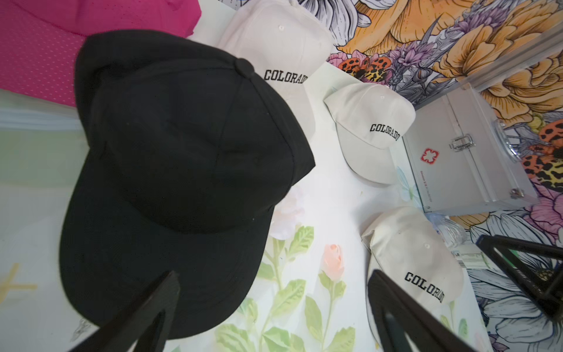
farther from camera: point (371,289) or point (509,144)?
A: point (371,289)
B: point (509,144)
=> B
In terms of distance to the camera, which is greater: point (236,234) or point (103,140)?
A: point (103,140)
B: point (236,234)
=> B
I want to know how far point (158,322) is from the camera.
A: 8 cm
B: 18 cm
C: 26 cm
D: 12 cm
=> A
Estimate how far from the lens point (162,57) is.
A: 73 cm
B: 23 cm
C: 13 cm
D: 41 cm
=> C
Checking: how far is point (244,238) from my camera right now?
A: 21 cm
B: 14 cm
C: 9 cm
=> A
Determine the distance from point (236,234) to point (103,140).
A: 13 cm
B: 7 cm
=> A
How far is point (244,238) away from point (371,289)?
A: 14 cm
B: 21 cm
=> A
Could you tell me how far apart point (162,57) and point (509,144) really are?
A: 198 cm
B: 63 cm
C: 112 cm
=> B
